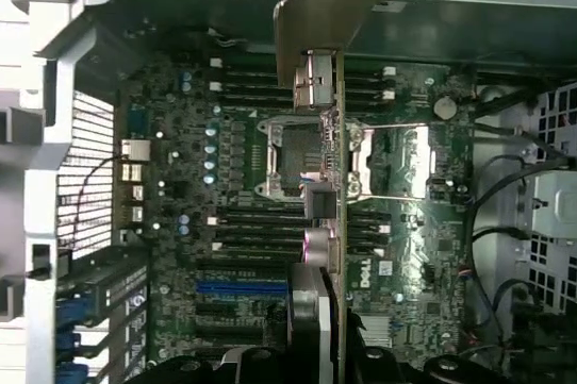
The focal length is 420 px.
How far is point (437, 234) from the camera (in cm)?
37.6
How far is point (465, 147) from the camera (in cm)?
37.3
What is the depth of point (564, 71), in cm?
35.8
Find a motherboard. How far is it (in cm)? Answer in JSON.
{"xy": [214, 204], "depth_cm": 36.9}
